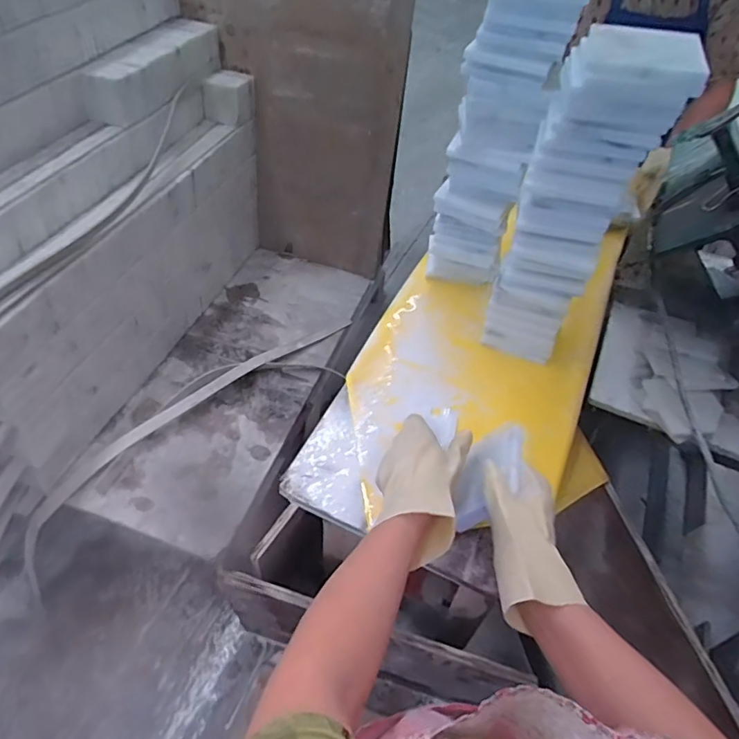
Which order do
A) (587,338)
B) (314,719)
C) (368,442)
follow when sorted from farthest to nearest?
(587,338) → (368,442) → (314,719)

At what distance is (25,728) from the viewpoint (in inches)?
44.21

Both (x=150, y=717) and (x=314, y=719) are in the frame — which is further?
(x=150, y=717)

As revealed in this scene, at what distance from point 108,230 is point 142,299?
21.3 centimetres

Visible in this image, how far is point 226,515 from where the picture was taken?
3.721ft

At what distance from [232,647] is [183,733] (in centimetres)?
18.7

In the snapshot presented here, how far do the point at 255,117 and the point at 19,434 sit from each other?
1029mm

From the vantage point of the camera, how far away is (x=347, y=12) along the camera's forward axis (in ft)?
3.967

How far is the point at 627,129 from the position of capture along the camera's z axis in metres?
0.485

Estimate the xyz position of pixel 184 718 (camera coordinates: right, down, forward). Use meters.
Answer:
(-0.407, 0.767, 1.127)

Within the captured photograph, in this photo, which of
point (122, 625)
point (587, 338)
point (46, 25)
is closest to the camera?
point (587, 338)

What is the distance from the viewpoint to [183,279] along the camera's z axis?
1.369m

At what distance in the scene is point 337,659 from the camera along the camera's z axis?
31.1 cm

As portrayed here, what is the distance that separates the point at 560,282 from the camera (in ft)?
2.121

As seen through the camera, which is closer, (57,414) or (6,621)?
(57,414)

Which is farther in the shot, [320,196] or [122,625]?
[320,196]

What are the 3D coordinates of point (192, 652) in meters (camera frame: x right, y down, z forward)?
(-0.408, 0.653, 1.186)

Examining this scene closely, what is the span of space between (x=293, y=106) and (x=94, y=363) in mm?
866

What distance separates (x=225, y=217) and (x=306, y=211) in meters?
0.273

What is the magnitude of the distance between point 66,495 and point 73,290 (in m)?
0.490

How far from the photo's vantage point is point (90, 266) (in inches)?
40.93

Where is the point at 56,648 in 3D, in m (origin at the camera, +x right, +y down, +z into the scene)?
(-0.728, 0.649, 1.193)

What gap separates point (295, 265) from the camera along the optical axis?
1700mm
